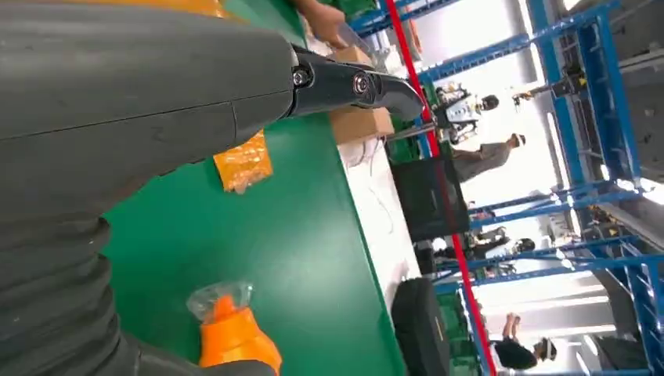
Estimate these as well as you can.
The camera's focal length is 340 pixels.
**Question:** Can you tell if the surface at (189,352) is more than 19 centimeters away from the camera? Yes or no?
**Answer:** yes

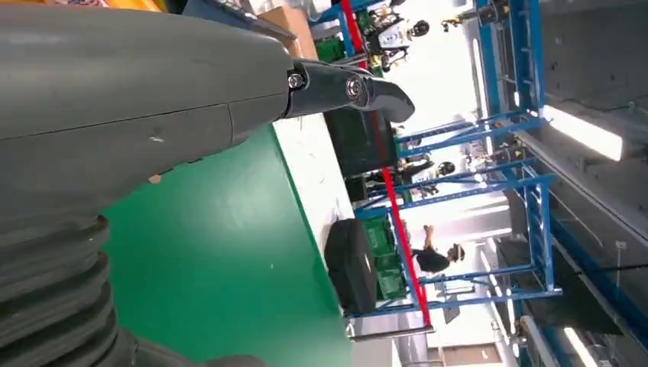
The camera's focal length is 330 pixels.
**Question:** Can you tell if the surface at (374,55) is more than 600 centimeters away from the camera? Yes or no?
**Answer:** no

